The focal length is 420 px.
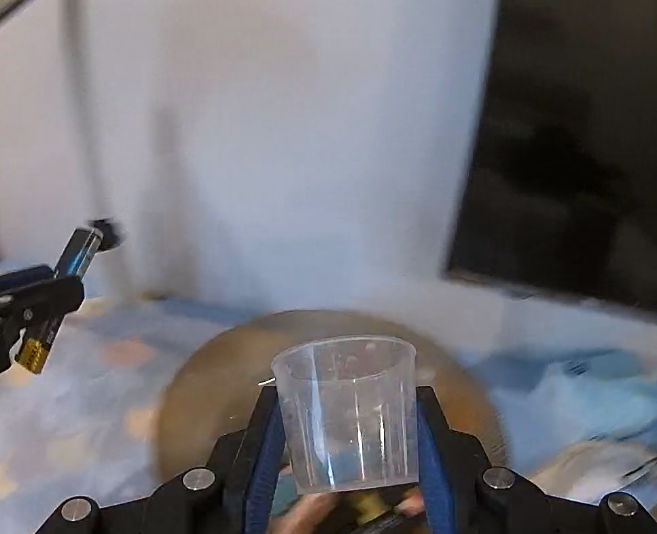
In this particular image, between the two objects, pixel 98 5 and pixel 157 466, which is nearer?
pixel 157 466

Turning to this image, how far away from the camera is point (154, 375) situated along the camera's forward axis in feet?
1.294

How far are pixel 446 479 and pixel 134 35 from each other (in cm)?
45.2

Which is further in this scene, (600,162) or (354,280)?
(354,280)

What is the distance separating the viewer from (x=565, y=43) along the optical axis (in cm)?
21.0

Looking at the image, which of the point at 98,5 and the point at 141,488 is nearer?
the point at 141,488

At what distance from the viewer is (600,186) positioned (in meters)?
0.250

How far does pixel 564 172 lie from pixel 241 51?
29.4 centimetres

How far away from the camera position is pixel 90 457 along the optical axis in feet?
1.030

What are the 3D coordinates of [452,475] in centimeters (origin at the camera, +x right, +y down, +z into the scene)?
(2.5, 4.3, 7.6)

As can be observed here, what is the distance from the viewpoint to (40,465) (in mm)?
293

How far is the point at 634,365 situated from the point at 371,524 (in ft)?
1.166

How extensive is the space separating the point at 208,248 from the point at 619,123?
42.1cm

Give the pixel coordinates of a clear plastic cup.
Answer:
[348, 414]

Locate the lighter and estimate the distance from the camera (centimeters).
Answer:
(82,251), 19.5 centimeters

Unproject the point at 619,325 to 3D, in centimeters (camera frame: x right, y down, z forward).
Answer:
(34.9, 6.6, 41.2)

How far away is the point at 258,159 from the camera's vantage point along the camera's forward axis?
1.316ft

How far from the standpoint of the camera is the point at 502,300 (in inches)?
16.92

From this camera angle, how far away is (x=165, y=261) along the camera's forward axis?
48.5 centimetres
